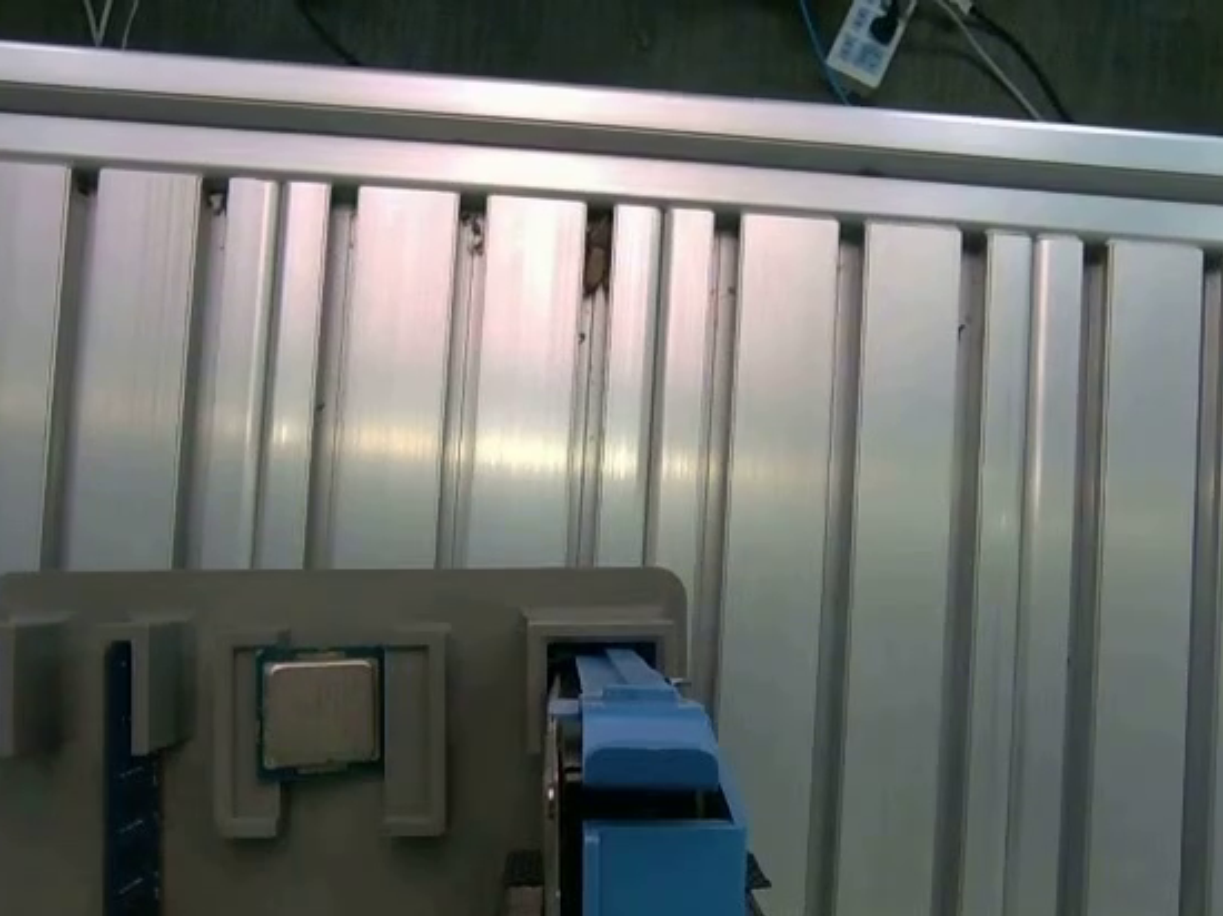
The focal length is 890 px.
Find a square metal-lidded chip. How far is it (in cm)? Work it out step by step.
Pixel: (321, 694)
Endpoints: (263, 712), (379, 712)
Span in pixels = 379 - 263 = 116 px
Physical span: about 3.2 cm
Distance = focal length * physical span / span in pixels = 890 * 3.2 / 116 = 24.6 cm
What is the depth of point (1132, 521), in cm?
27.9
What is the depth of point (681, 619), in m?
0.266
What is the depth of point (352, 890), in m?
0.256
